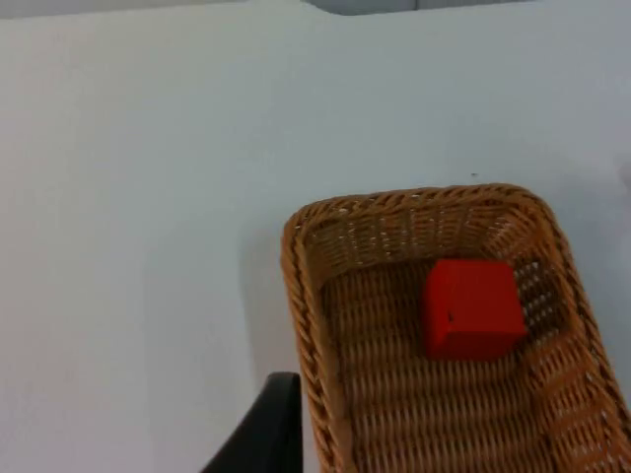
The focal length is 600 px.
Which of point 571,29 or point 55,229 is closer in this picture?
point 55,229

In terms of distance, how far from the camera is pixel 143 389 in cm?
39.0

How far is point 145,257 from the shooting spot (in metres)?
0.434

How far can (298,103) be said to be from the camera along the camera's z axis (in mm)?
517

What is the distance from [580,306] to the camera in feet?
1.273

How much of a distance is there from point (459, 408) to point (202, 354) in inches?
6.79

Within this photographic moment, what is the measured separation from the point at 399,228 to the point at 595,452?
0.597ft

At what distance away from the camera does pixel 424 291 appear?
40.8cm

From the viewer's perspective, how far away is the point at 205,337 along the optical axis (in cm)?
41.1

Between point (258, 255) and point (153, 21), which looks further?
point (153, 21)

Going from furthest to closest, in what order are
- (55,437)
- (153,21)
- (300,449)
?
(153,21) → (55,437) → (300,449)

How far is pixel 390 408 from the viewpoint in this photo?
1.271 ft

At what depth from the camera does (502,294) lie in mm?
376

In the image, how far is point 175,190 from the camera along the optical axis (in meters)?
0.463

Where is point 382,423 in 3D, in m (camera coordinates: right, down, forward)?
(0.039, 0.111, 0.382)

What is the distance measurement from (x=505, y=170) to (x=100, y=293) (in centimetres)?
33.3

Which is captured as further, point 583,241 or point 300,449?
point 583,241

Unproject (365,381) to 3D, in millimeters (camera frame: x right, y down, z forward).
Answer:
(30, 88, 394)

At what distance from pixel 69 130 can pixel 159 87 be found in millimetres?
81

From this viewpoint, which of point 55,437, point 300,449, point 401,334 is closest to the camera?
point 300,449

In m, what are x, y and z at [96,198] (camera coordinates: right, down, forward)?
(-0.166, -0.036, 0.452)

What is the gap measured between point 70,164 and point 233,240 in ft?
0.457

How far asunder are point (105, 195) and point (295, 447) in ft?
1.218
